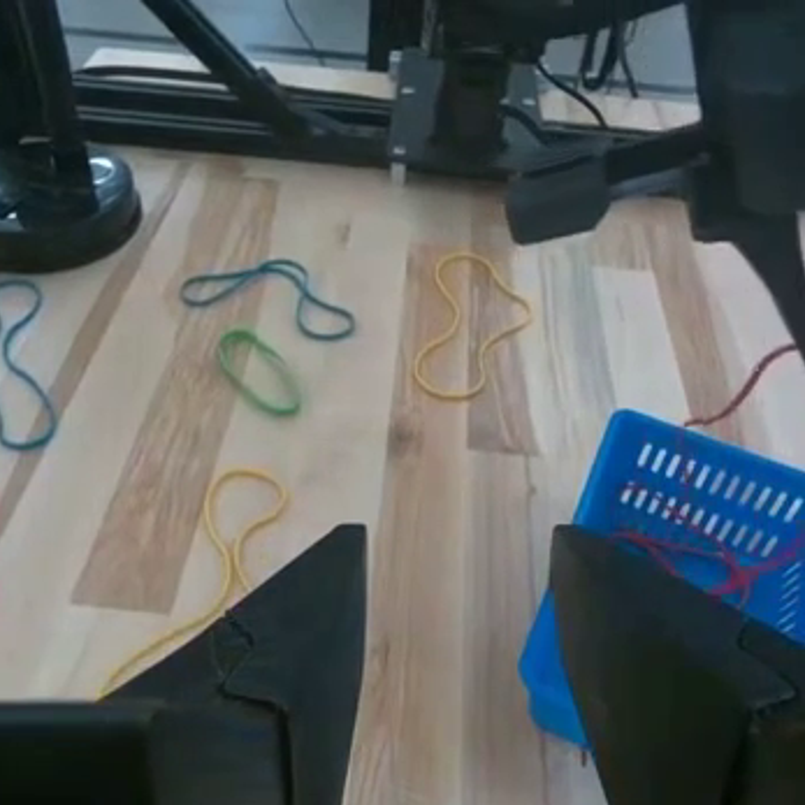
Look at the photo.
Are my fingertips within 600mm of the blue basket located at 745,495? Yes
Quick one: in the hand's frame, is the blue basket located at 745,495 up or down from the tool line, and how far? Down: 101mm
